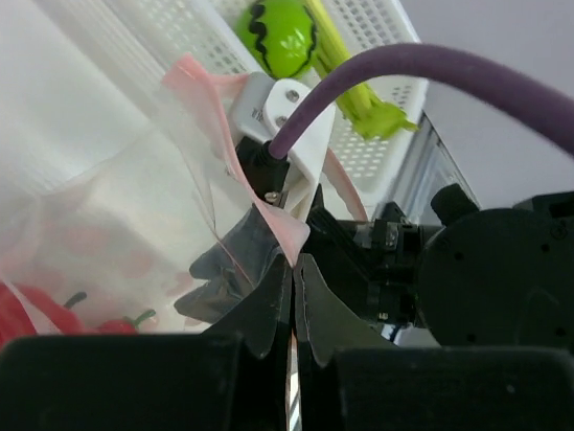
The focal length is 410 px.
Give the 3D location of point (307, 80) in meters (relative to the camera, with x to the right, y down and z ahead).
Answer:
(0.025, -0.159, 0.477)

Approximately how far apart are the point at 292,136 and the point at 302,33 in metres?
0.28

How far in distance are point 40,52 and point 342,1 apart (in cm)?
33.8

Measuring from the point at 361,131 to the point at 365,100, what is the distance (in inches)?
1.29

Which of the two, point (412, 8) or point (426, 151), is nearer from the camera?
point (412, 8)

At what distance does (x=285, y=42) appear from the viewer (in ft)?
1.23

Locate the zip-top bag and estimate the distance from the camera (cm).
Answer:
[151,201], 34.5 cm

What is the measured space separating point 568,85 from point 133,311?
25.00 inches

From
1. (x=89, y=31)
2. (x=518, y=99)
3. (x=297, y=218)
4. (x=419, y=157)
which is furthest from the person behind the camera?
(x=419, y=157)

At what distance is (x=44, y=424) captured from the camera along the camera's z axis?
3.1 centimetres

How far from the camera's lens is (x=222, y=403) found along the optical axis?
0.109ft

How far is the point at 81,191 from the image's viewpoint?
308 mm

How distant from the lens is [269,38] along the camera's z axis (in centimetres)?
36.9

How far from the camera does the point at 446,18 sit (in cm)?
57.1

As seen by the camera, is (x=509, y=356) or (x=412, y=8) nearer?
(x=509, y=356)

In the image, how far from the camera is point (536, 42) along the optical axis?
0.55m

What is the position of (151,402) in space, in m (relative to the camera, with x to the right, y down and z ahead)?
(-0.010, 0.014, 0.031)

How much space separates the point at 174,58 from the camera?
37.8cm
